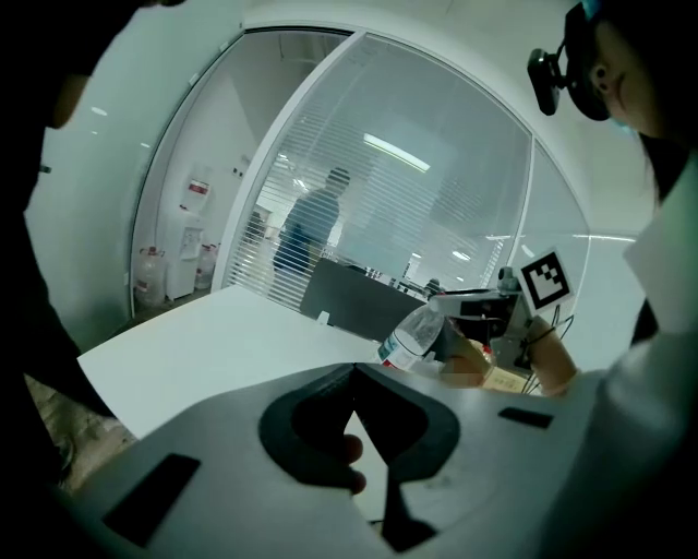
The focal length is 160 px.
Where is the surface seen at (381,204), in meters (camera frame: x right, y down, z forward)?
(0.124, -0.316, 0.647)

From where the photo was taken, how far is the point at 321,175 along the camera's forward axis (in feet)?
1.979

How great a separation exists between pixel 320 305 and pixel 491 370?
60.9cm

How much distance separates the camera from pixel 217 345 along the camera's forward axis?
31.1 cm

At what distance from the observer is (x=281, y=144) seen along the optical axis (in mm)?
554

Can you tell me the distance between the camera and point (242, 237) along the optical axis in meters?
0.619

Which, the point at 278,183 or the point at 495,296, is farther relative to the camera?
the point at 278,183

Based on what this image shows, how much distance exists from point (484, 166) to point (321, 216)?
86.0 cm

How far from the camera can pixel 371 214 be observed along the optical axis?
654 mm

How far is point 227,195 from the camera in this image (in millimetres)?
1626

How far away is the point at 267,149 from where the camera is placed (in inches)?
20.65

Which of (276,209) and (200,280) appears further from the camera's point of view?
(200,280)

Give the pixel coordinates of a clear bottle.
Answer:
[416,333]

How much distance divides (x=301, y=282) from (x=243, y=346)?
35.1 cm

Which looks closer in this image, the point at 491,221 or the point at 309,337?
the point at 309,337

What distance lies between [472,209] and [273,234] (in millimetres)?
916

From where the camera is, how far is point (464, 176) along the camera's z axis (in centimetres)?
61.3

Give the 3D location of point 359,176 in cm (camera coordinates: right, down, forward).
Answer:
(3.2, -43.1, 61.5)
